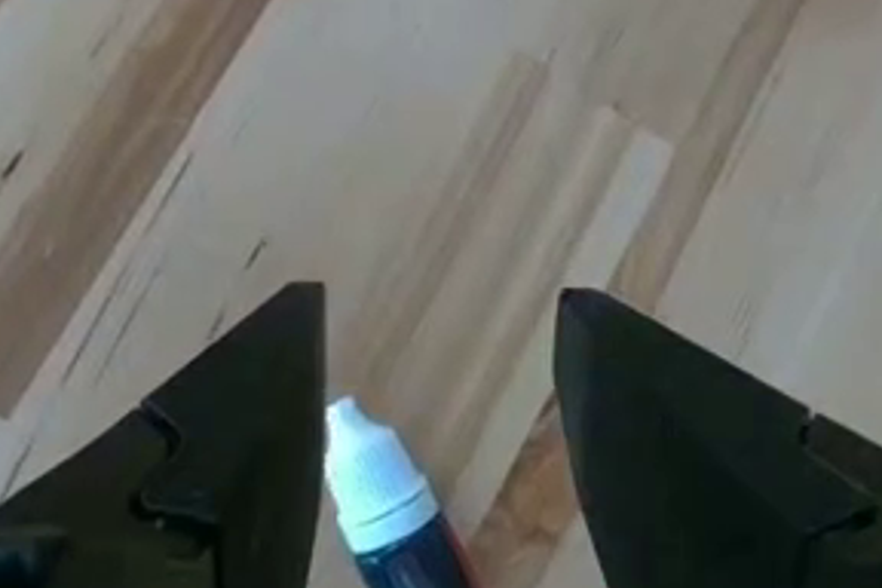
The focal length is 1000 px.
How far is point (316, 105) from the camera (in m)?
0.200
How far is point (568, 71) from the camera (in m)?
0.208
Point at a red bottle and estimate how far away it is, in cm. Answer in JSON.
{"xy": [402, 543], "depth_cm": 17.5}
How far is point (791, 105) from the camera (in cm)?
21.4
